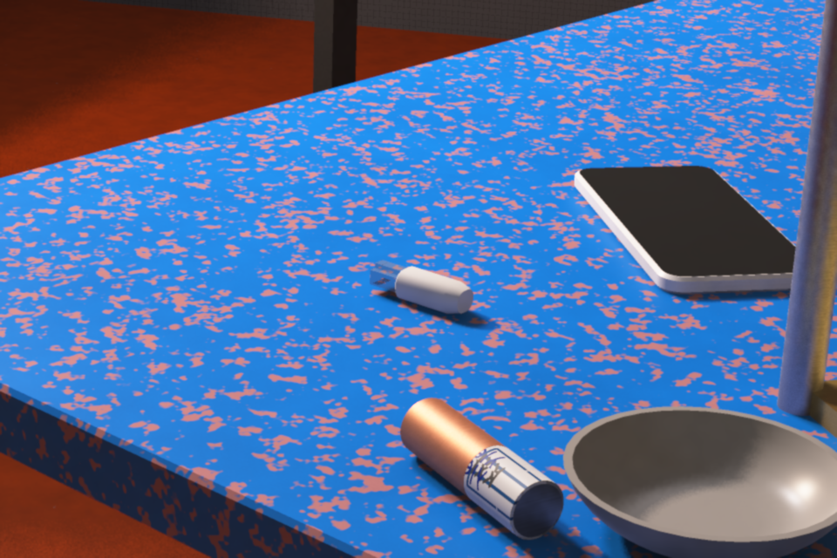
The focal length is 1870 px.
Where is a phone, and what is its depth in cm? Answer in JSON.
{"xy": [690, 228], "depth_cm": 86.5}
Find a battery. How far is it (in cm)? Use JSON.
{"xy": [482, 468], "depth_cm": 61.1}
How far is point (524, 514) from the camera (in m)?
0.60
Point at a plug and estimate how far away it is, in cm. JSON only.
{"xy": [423, 287], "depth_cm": 77.8}
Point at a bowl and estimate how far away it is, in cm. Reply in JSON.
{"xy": [705, 481], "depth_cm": 63.7}
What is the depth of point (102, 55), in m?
3.91
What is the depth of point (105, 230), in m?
0.86
